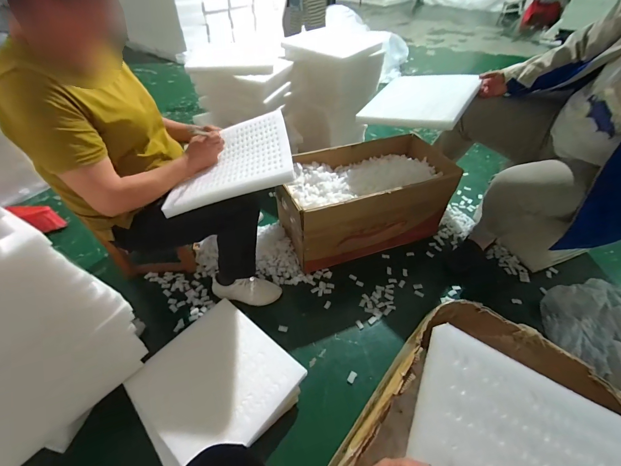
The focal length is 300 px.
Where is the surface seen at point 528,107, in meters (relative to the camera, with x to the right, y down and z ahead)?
(0.757, -0.434, 1.031)

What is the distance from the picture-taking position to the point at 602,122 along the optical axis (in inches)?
31.22

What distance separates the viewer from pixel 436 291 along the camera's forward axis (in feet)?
4.196

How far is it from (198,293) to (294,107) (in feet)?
3.068

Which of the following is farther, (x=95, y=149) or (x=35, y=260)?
(x=95, y=149)

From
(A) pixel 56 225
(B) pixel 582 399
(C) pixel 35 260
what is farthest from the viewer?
(A) pixel 56 225

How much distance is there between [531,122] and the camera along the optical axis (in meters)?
1.034

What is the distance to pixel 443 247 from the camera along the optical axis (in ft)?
4.151

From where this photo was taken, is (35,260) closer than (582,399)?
No

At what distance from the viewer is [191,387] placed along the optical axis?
0.771 metres

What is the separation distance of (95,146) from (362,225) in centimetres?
85.5

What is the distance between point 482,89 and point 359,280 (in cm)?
82.1

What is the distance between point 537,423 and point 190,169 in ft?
2.768

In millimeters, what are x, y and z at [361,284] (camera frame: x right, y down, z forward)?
(184, 184, 1075)

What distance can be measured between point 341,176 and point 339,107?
410 mm

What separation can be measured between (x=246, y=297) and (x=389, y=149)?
0.808 meters

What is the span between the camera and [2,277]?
1.455 feet

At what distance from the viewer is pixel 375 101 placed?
3.695ft

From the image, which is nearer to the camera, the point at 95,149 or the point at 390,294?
the point at 95,149

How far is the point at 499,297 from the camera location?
3.655ft

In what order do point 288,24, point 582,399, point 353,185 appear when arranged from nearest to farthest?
point 582,399 → point 353,185 → point 288,24

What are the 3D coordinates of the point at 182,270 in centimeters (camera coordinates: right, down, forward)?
(-47.5, 14.0, 110.7)

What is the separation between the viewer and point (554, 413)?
14.95 inches
